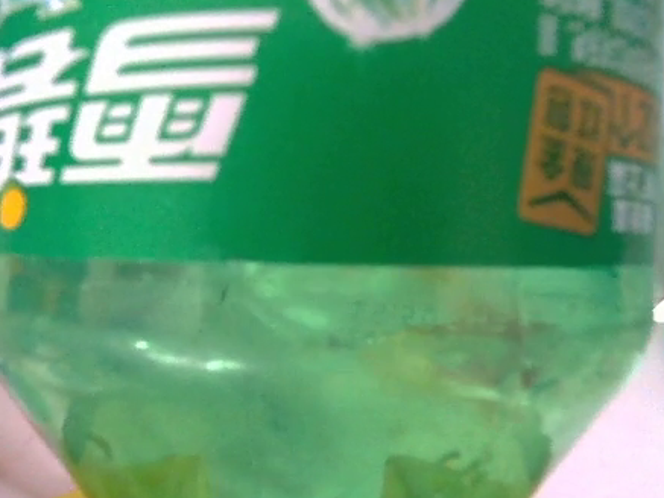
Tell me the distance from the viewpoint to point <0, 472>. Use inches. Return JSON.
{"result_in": 12}
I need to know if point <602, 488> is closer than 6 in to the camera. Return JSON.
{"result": false}
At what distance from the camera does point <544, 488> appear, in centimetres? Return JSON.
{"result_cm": 31}
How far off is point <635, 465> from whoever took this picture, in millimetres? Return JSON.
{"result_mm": 306}
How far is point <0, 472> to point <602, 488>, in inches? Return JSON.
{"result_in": 13}
